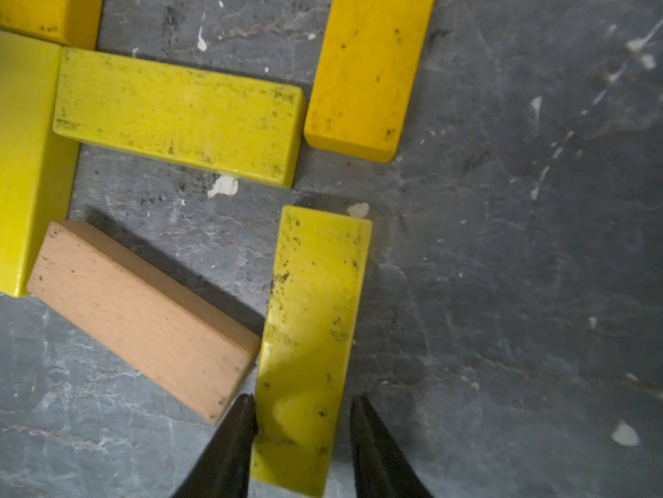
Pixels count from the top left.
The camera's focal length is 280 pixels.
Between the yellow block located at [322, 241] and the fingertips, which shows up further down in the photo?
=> the fingertips
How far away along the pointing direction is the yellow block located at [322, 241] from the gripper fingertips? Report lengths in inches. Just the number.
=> 0.6
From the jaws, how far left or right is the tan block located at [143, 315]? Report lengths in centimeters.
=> left: 5.9
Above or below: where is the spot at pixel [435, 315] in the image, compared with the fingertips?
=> above
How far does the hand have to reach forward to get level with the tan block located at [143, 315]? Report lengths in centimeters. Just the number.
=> 1.6
